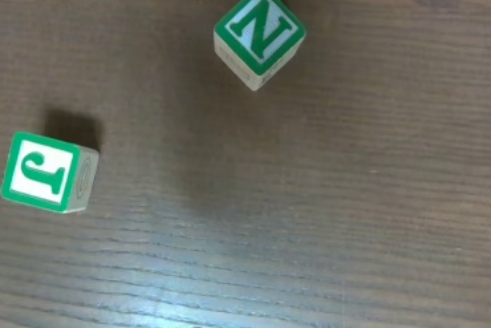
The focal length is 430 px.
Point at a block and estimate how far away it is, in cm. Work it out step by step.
Location: (260, 33)
Opposite edges: (231, 10), (284, 63)
Span in pixels = sqrt((284 - 231)^2 + (63 - 10)^2) = 75 px
Physical span: about 3.2 cm
Depth = focal length * physical span / span in pixels = 430 * 3.2 / 75 = 18.3 cm
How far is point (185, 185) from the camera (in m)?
0.215
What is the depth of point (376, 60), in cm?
21.2
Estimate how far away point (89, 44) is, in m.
0.213
